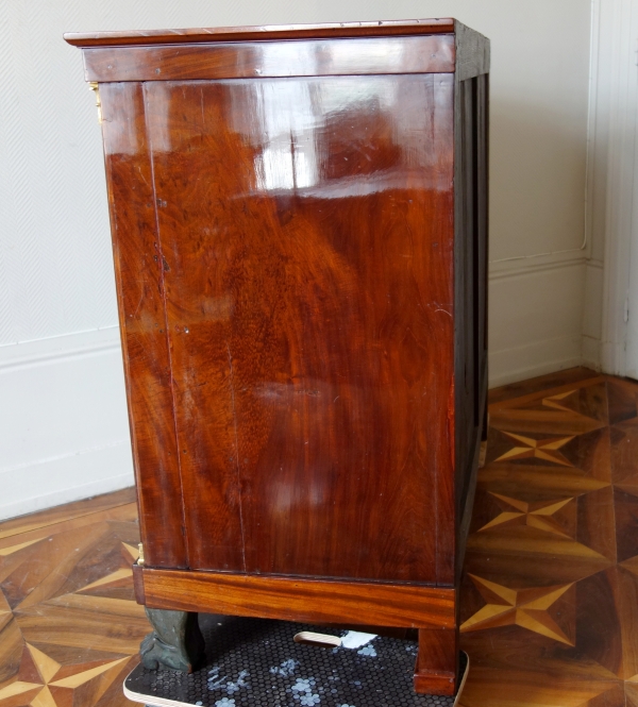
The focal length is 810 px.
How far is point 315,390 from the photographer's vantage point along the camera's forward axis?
48.6 inches

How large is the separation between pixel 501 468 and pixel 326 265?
4.57ft

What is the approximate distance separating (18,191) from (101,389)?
582 mm

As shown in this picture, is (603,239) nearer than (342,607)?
No

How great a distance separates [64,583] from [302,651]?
704mm

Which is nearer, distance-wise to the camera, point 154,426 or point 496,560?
point 154,426

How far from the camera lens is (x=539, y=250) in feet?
9.96

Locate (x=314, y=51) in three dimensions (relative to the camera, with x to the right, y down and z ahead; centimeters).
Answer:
(-1, -41, 109)

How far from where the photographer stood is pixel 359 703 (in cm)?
131

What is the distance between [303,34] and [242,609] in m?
0.90

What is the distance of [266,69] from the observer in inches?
43.8

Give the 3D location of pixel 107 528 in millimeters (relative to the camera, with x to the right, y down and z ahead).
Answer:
(-554, 460, 2121)

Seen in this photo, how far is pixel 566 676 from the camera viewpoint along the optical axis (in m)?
1.49

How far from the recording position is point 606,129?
293 cm

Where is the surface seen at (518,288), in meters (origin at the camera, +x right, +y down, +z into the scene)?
(0.75, -0.24, 3.02)

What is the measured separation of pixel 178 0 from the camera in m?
2.17

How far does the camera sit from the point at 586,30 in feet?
9.45

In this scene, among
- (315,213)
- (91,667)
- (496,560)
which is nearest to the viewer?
(315,213)

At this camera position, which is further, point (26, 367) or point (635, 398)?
point (635, 398)

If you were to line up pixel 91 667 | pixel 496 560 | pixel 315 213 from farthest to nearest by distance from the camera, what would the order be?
pixel 496 560 > pixel 91 667 > pixel 315 213

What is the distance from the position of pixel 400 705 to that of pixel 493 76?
215cm

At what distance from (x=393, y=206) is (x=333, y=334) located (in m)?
0.21

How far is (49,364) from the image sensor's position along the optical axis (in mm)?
2211
